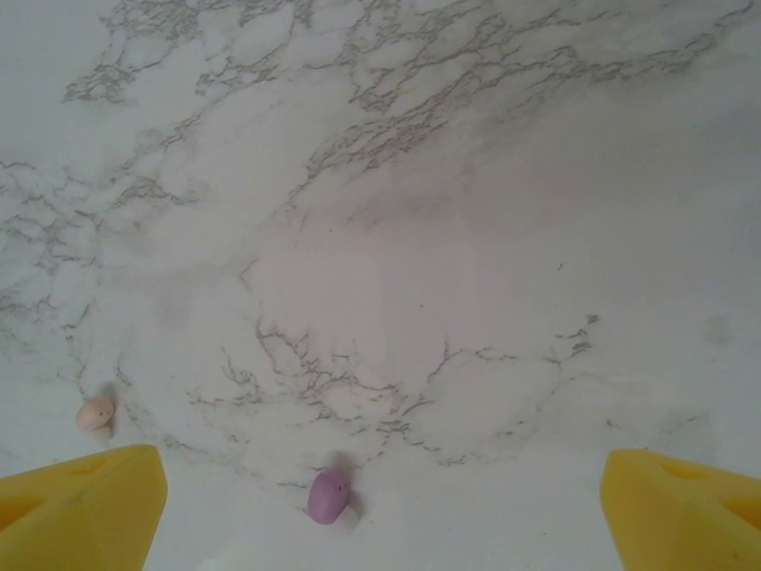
I'd like to know the width of the purple earbud at (329,495). Answer in cm. Answer in a sentence. For the purple earbud at (329,495), the width is 1.7 cm.
Let me know the depth of the purple earbud at (329,495). Answer in cm. Answer in a sentence. The depth of the purple earbud at (329,495) is 19.2 cm.
How far is the pink earbud at (95,413) located from the purple earbud at (329,495) (cm)? Answer in a sentence. Measured point to point, the pink earbud at (95,413) and the purple earbud at (329,495) are 15.1 cm apart.
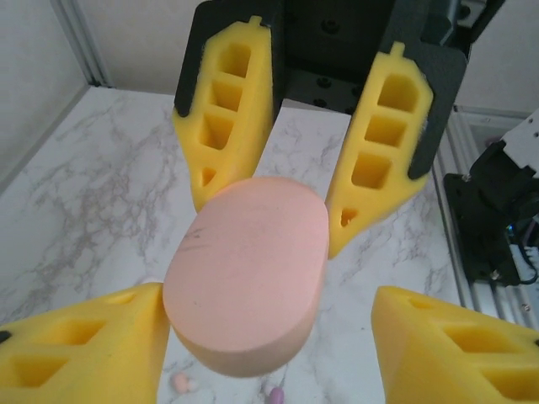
I'd like to know the width of the case at (249,269). Answer in cm. Answer in a sentence. For the case at (249,269), the width is 3.9 cm.
Let me know the depth of the case at (249,269). Answer in cm. Answer in a sentence. The depth of the case at (249,269) is 8.1 cm.
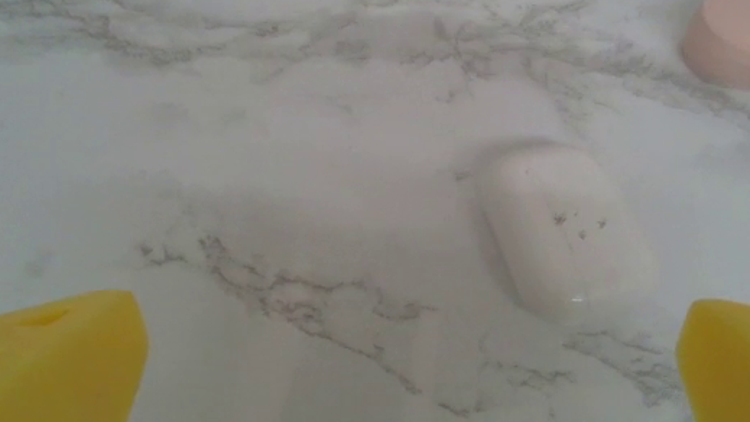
I'd like to know the width of the white oblong charging case at (568,231). Answer in cm. Answer in a sentence. For the white oblong charging case at (568,231), the width is 4.3 cm.
Let me know the depth of the white oblong charging case at (568,231). Answer in cm. Answer in a sentence. The depth of the white oblong charging case at (568,231) is 17.6 cm.
